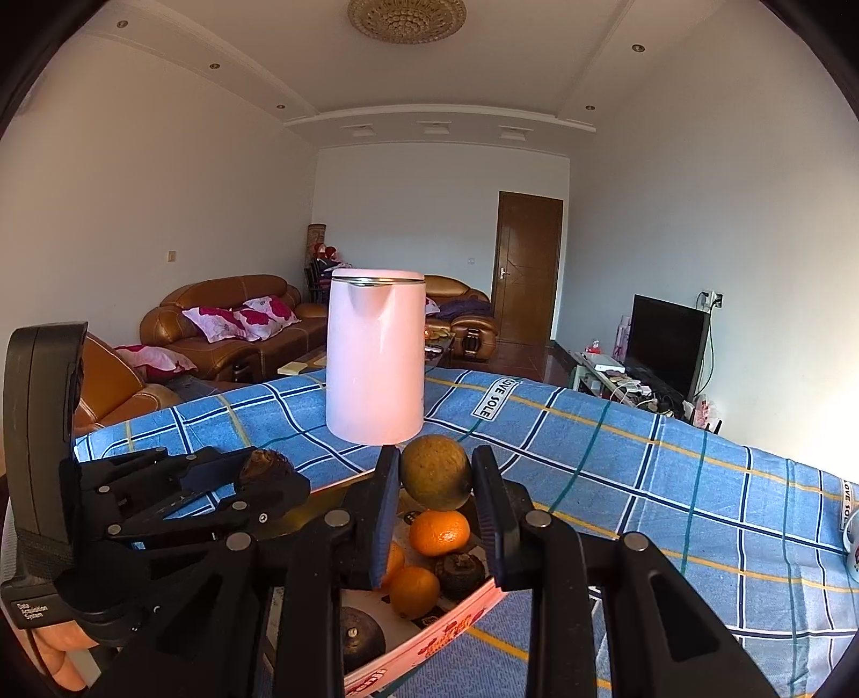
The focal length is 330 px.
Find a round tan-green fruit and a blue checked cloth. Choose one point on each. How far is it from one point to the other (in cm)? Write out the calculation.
Round tan-green fruit: pixel (434, 466), depth ≈ 10.8 cm
Blue checked cloth: pixel (690, 481), depth ≈ 29.1 cm
Offset in the image plane ≈ 32.5 cm
Depth offset = 29.1 − 10.8 = 18.3 cm
Distance = √(offset in the image plane² + depth offset²) = √(32.5² + 18.3²) = 37.3 cm
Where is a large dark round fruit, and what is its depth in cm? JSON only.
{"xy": [362, 635], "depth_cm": 12.8}
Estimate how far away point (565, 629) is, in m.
0.042
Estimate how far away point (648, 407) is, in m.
1.396
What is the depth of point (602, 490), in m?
0.321
